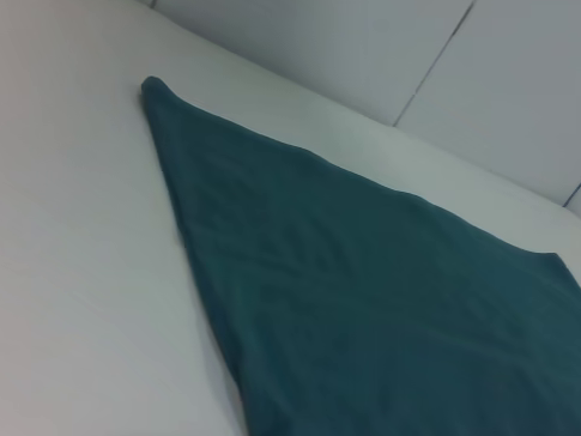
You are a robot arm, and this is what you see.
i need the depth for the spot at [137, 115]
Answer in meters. Approx. 0.580 meters.
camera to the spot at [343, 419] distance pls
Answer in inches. Approx. 14.1 inches.
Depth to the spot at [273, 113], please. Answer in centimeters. Approx. 81.5 centimeters.
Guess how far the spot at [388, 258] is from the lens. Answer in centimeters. Approx. 59.5 centimeters.
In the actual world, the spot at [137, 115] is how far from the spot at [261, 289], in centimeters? Approx. 22.1 centimeters.
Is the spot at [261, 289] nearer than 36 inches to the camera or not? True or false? True.
